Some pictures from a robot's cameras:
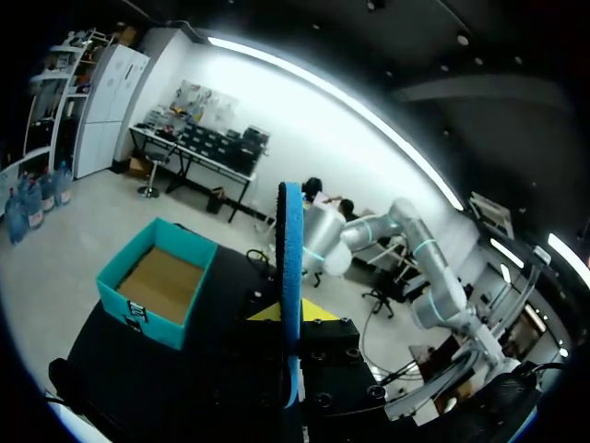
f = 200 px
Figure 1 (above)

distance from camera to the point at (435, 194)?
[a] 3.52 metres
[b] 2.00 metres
[a] 3.52 metres
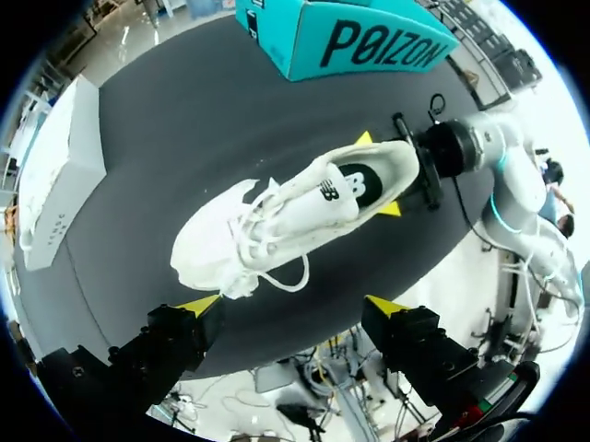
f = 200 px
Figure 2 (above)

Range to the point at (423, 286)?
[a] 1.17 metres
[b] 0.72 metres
[a] 1.17 metres
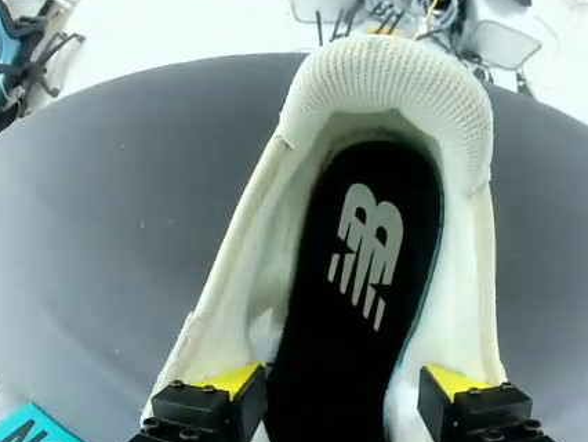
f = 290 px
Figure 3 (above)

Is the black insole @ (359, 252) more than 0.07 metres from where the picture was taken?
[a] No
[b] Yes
[b] Yes
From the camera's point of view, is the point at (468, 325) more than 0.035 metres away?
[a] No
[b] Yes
[b] Yes
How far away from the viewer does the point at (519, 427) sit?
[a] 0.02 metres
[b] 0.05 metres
[b] 0.05 metres
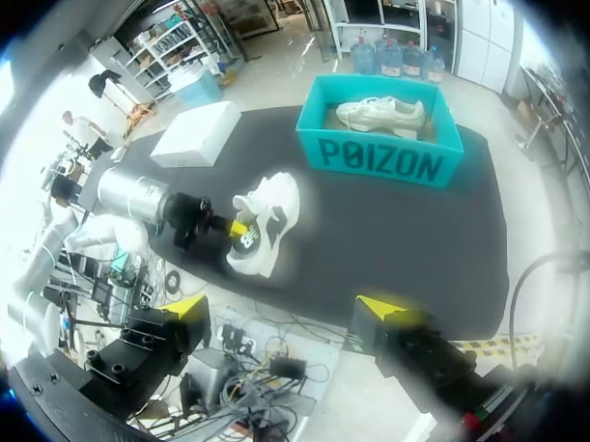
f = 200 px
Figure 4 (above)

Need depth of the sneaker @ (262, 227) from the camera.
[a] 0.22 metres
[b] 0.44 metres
[b] 0.44 metres
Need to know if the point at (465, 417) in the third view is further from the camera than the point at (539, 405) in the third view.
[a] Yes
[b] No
[b] No
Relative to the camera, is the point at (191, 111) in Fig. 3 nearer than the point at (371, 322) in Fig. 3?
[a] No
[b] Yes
[a] No
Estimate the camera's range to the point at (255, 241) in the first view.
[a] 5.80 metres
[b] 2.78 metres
[b] 2.78 metres
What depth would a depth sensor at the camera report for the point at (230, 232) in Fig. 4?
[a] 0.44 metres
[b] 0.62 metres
[a] 0.44 metres
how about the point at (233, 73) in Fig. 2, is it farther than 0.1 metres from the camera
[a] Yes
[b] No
[a] Yes
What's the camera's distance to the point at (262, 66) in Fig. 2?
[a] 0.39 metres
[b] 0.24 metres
[b] 0.24 metres
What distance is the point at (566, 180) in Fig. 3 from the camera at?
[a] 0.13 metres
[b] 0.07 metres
[a] 0.13 metres
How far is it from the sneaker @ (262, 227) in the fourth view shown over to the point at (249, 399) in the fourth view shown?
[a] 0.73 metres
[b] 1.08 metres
[b] 1.08 metres
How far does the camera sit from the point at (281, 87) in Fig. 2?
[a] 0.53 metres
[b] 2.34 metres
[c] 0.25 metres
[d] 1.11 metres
[c] 0.25 metres
